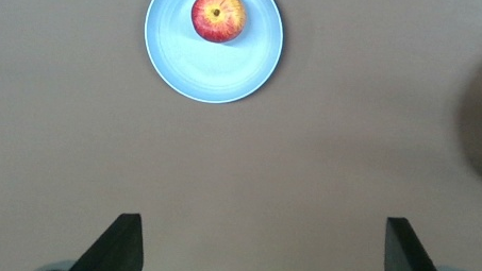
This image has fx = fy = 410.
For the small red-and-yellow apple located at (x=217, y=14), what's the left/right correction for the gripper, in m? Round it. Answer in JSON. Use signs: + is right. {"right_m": -0.09}
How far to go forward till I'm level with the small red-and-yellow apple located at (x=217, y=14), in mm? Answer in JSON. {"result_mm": 391}
